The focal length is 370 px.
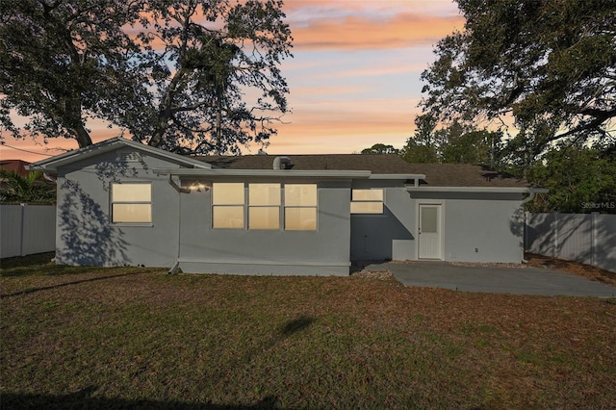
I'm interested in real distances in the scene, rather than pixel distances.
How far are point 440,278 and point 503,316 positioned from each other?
3.24 metres

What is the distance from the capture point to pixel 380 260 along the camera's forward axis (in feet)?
43.5

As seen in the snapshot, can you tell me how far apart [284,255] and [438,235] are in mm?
6045

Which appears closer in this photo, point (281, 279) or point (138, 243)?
point (281, 279)

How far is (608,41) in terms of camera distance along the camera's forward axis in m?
8.75

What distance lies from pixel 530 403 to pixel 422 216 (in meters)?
9.79

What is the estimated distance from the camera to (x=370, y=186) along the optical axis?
13.4 metres

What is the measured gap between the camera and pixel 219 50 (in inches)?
779

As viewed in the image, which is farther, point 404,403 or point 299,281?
point 299,281

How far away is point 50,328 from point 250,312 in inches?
127

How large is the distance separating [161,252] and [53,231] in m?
6.66

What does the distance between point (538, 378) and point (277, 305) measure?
452 cm

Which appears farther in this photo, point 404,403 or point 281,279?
point 281,279

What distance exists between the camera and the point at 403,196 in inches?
528

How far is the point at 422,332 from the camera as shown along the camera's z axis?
6.00 m

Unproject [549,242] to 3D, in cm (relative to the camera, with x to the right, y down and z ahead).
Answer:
(1017, 156, 1560)

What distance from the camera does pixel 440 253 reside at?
13.3 metres

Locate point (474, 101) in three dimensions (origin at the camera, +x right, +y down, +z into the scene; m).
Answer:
(5.45, -3.40, 12.14)

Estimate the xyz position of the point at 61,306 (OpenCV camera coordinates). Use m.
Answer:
(-4.83, 1.99, 7.23)

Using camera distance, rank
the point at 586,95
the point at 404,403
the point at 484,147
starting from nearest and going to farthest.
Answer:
the point at 404,403, the point at 586,95, the point at 484,147

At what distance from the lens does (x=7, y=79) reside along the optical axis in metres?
12.3

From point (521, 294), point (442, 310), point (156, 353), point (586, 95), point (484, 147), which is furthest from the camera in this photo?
point (484, 147)

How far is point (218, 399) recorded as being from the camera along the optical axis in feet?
12.5
